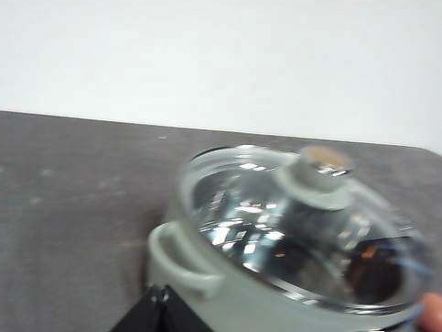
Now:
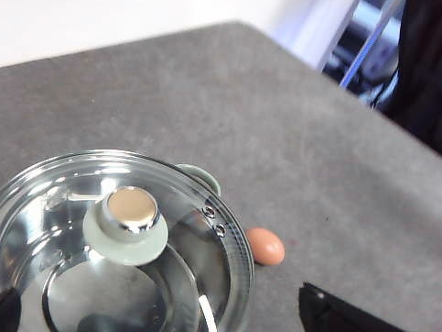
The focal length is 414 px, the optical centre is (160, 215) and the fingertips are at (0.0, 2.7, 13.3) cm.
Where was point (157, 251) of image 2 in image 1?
[338, 203]
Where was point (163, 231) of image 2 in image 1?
[347, 195]
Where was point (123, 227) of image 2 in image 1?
[315, 167]
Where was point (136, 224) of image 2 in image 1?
[329, 168]
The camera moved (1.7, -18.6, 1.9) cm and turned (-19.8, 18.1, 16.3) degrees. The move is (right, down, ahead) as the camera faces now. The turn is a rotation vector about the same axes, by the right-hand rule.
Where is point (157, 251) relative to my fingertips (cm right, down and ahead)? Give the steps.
In image 1: (338, 203)
Lens distortion: small
Without the rotation = (338, 203) rotated by (19.8, -18.1, -16.3) degrees = (176, 27)
Shift in y = 27 - 251 = -224 px
Pixels from centre = 27 - 215 = -188 px
Depth = (focal length * move down - pixels from centre * move ahead) / shift = (414 * (-18.6) - (-188) * 1.9) / (-224) = (-7700.4 - (-357.2)) / (-224) = -7343.2 / (-224) = 32.8 cm
Right of the camera = (x - centre x) * depth / focal length = (157 - 160) * 32.8 / 414 = -0.2 cm
Down from the camera = (y - centre y) * depth / focal length = (251 - 215) * 32.8 / 414 = 2.9 cm
Offset = (right, down, depth) - fingertips = (-0.2, 2.9, 32.8) - (0.0, 2.7, 13.3) = (-0.2, 0.2, 19.5) cm
Would the fingertips close on that exact spot? no
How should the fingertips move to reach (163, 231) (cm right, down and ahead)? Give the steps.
In image 1: (347, 195)
Lens distortion: small
Without the rotation = (347, 195) rotated by (19.8, -18.1, -16.3) degrees = (182, 16)
Shift in y = 16 - 231 = -215 px
Pixels from centre = 16 - 215 = -199 px
Depth = (focal length * move down - pixels from centre * move ahead) / shift = (414 * (-18.6) - (-199) * 1.9) / (-215) = (-7700.4 - (-378.1)) / (-215) = -7322.3 / (-215) = 34.1 cm
Right of the camera = (x - centre x) * depth / focal length = (163 - 160) * 34.1 / 414 = 0.2 cm
Down from the camera = (y - centre y) * depth / focal length = (231 - 215) * 34.1 / 414 = 1.3 cm
Offset = (right, down, depth) - fingertips = (0.2, 1.3, 34.1) - (0.0, 2.7, 13.3) = (0.2, -1.4, 20.8) cm
Would the fingertips close on that exact spot? no
